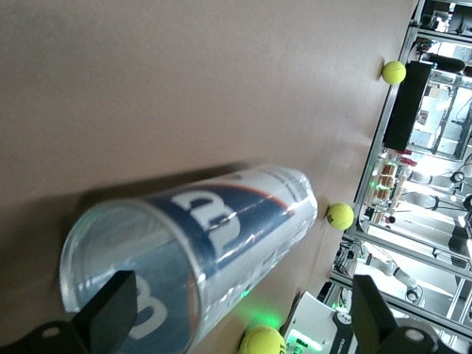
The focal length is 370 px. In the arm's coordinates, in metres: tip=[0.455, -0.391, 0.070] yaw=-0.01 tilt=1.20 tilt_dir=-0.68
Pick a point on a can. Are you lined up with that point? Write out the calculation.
Can: pixel (189, 256)
Where the gripper would land, going straight down: (185, 267)
Error right in the picture ≈ -0.005 m
Error up in the picture ≈ 0.021 m
Picture right, in the arm's axes = (cos(yaw), sin(yaw)) = (cos(-0.01), sin(-0.01)) = (1.000, -0.010)
Picture up, in the arm's axes = (-sin(yaw), cos(yaw)) = (0.010, 1.000)
Move = error right × picture right + error up × picture up = -0.005 × (1.000, -0.010) + 0.021 × (0.010, 1.000) = (-0.005, 0.021) m
Target = tip + move = (0.455, -0.391) + (-0.005, 0.021) = (0.450, -0.370) m
Length of the move = √((-0.005)² + 0.021²) = 0.022 m
Lined up (within 0.02 m)? 0.022 ≥ 0.02, so no
